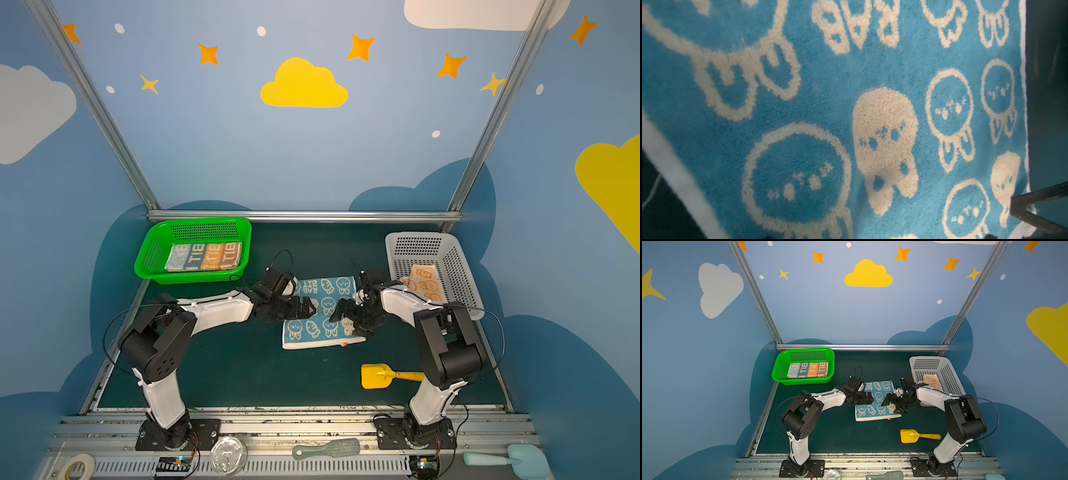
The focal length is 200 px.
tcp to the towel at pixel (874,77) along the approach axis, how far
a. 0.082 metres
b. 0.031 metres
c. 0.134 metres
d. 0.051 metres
d. 0.051 metres

